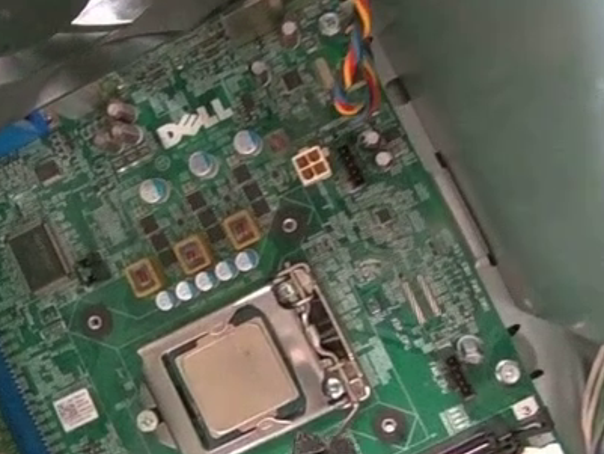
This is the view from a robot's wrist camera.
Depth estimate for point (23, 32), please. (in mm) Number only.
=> 117
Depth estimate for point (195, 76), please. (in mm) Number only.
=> 206
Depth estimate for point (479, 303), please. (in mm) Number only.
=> 204
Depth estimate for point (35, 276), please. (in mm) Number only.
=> 204
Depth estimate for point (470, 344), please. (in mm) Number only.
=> 196
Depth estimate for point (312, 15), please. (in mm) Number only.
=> 205
